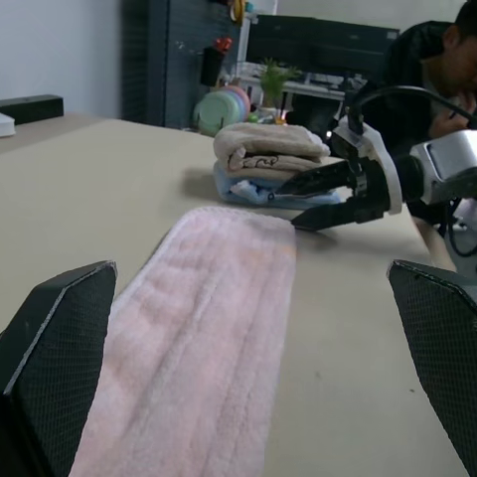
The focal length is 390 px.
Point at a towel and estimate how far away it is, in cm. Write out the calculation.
Location: (266, 151)
Opposite edges: (214, 149), (326, 155)
Size in pixels = √((326 − 214)² + (155 − 149)²) = 112 px
Actual size ≈ 14.3 cm
Distance = focal length × actual size / size in pixels = 390 × 14.3 / 112 = 49.8 cm
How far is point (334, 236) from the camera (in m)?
0.443
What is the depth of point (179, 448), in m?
0.189
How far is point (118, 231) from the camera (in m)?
0.391
